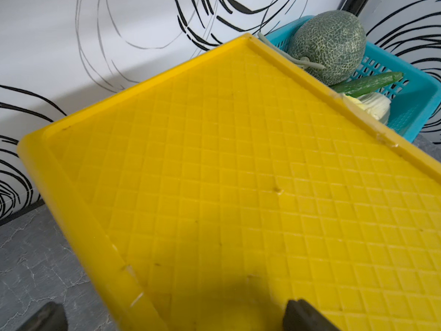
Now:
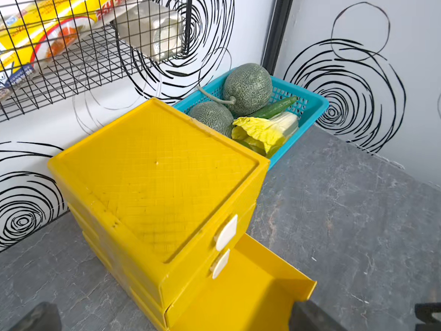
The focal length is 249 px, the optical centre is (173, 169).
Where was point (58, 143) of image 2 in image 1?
[47, 93]
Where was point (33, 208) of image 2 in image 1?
[0, 188]
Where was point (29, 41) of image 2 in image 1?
out of view
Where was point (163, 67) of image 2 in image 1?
out of view
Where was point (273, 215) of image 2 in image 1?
hidden
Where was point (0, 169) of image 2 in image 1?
out of view
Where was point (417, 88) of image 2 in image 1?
out of view
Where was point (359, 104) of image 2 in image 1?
out of view
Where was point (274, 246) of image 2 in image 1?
hidden
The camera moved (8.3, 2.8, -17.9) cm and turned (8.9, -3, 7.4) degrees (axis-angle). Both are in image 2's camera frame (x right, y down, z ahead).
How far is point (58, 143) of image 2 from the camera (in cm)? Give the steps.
Match in image 1: (47, 93)
Lens distortion: small
Corrected for the turn = (47, 93) rotated by (-8.9, 3, -7.4) degrees = (61, 150)
Disparity in y = 150 − 143 = 7 px, too small to triangulate
Estimated depth ≈ 47.7 cm
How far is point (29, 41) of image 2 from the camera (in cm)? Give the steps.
Match in image 1: out of view, so can't triangulate
Estimated depth ≈ 20.3 cm
